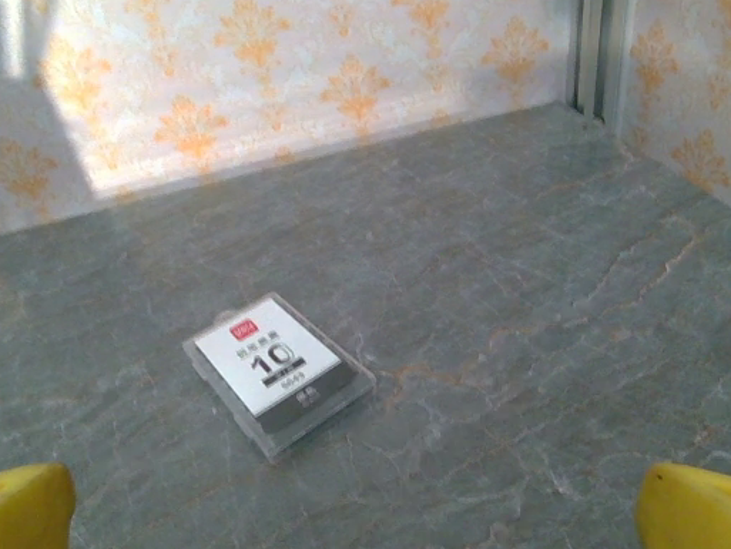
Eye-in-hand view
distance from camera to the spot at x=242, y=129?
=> 47 centimetres
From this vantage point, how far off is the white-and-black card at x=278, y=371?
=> 25 centimetres
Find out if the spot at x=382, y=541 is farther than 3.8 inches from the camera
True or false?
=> true
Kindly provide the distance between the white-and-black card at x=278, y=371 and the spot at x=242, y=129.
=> 29 centimetres
